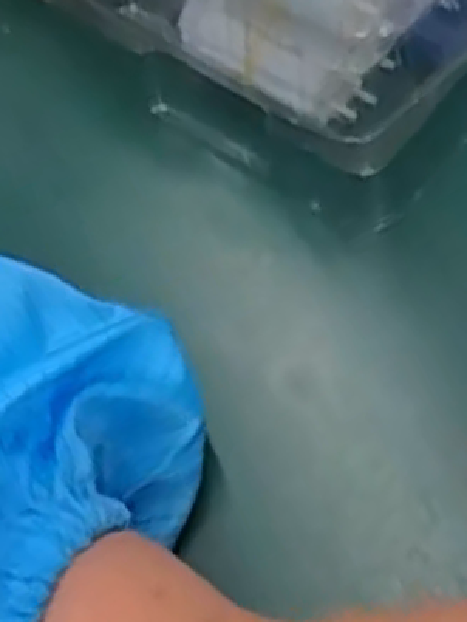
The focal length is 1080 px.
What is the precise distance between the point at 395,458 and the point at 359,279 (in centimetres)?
5.9

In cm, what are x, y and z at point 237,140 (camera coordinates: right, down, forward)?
(0.2, -5.6, 35.9)

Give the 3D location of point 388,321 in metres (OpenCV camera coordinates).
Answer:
(0.047, 0.003, 0.326)

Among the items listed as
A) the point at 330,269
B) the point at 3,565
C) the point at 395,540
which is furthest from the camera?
the point at 330,269

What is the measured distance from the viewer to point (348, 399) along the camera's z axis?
1.042 feet

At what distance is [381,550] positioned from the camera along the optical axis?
0.975ft

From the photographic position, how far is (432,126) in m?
0.351

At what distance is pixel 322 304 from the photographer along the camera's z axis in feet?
1.092

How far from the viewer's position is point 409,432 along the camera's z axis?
12.18 inches

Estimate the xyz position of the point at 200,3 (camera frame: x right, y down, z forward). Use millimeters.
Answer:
(-10, -99, 350)

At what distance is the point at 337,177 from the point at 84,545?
0.147 m

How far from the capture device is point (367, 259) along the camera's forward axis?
0.336 m

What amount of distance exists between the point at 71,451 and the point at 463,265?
0.139 metres

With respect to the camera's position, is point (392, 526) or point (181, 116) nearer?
point (392, 526)

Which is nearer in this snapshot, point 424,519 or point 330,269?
point 424,519

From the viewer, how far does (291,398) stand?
1.068ft

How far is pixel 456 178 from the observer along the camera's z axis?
0.347 meters

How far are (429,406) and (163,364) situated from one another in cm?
8.1

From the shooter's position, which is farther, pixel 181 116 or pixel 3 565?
pixel 181 116

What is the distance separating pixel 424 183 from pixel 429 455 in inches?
3.59

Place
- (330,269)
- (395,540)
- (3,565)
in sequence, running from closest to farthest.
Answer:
(3,565) < (395,540) < (330,269)

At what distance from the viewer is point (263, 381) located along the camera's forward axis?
0.331 meters

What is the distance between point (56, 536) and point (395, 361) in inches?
4.65
